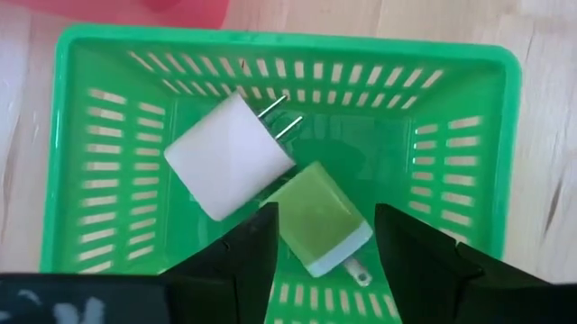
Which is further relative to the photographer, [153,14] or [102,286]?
[153,14]

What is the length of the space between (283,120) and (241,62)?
4.8 cm

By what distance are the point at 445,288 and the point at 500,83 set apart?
0.069 metres

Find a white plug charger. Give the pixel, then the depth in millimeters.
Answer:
[230, 166], 120 millimeters

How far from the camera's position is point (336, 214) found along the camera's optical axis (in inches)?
4.45

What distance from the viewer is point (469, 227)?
101 millimetres

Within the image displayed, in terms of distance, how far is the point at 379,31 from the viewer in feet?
0.485

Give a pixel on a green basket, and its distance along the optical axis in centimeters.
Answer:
(288, 43), 9.3 centimeters

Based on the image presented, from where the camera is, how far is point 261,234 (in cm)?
7.9

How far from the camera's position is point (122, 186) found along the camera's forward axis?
12.5 cm

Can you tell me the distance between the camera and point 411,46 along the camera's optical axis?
0.298 ft

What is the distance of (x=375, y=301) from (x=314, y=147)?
80mm

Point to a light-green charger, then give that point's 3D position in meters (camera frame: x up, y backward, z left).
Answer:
[329,238], at (-0.028, -0.112, -0.015)

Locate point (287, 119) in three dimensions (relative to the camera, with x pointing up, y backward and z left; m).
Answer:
(0.023, -0.149, 0.002)

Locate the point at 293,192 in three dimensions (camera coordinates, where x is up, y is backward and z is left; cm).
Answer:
(-1.1, -11.5, -0.1)

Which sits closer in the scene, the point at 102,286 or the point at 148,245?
the point at 102,286

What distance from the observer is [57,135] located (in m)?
0.097

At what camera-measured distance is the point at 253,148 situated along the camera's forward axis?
119 mm

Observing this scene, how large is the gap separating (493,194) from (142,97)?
0.142m

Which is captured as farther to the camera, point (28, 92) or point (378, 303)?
point (28, 92)
